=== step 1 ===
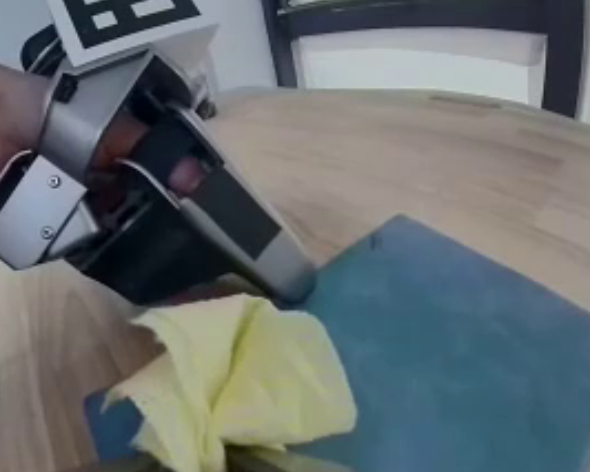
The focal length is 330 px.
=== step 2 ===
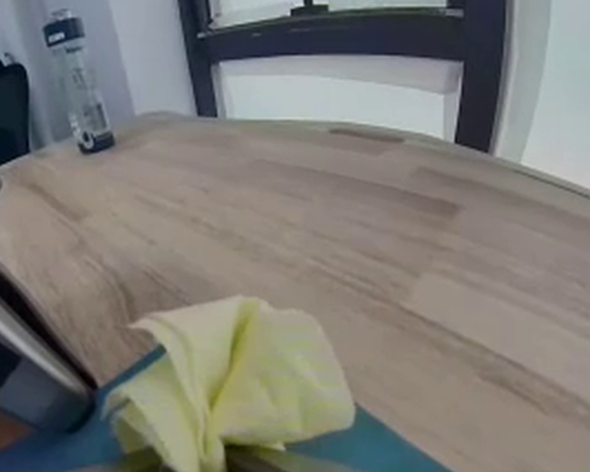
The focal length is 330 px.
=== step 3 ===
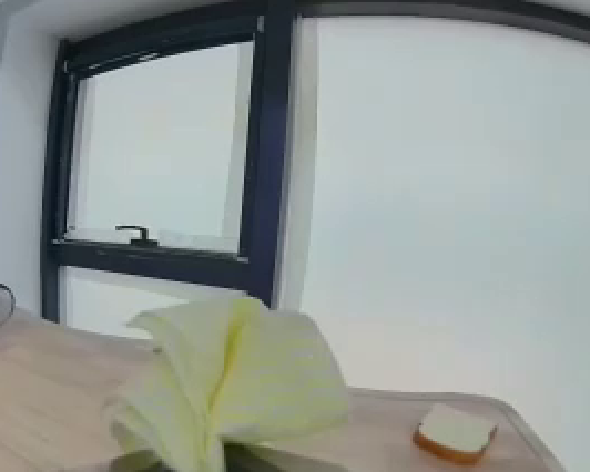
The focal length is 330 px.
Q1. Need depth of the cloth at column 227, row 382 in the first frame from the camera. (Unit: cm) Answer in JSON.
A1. {"answer_cm": 10.0}

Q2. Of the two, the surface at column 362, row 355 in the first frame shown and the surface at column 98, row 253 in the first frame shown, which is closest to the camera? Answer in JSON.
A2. {"answer": "surface at column 362, row 355 in the first frame shown"}

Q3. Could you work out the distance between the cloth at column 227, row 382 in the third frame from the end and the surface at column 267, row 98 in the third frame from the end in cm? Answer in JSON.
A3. {"answer_cm": 70.1}

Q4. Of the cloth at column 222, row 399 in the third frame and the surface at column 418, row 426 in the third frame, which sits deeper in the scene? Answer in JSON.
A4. {"answer": "surface at column 418, row 426 in the third frame"}

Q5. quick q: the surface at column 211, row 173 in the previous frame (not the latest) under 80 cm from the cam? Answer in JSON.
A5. {"answer": true}

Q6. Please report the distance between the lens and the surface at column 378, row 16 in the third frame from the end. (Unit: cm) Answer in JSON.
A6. {"answer_cm": 89.5}

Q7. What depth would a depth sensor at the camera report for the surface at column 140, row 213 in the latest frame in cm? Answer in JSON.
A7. {"answer_cm": 112.1}

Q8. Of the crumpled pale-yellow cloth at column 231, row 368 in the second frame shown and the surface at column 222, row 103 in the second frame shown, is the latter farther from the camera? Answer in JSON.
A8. {"answer": true}

